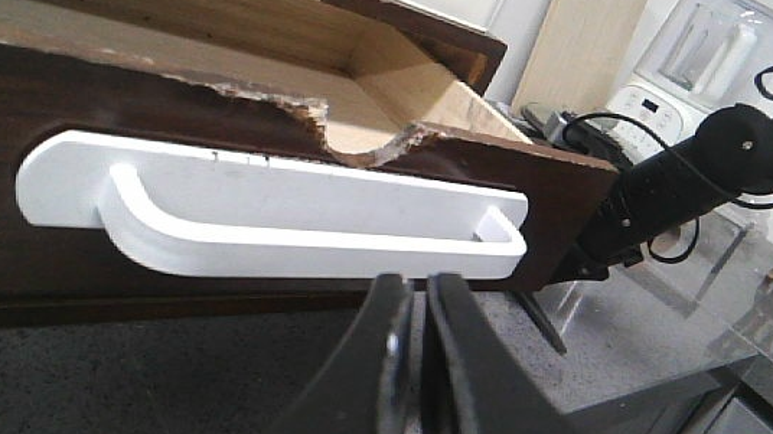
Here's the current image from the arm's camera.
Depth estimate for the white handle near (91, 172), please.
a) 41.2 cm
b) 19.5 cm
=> b
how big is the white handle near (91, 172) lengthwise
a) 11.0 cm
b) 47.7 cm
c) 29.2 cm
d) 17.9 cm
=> d
